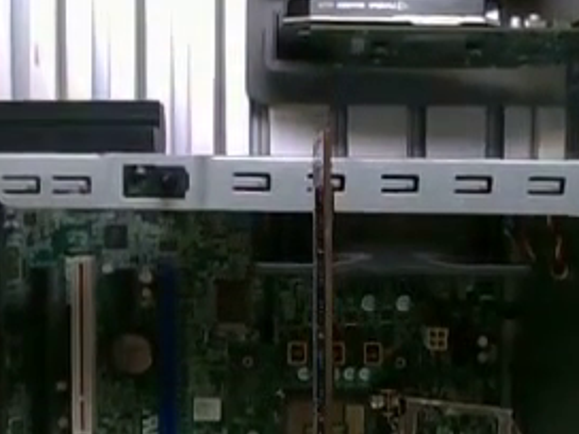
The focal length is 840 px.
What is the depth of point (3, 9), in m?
0.411
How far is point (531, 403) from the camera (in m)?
0.390
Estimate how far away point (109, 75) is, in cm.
41.3
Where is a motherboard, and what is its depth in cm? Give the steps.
Position in the image: (160, 356)
Endpoints: (4, 415), (506, 412)
Size in the image = √((506 - 4)² + (415 - 412)²) = 502 px
True size ≈ 24.0 cm
Depth = focal length × true size / size in the image = 840 × 24.0 / 502 = 40.2 cm
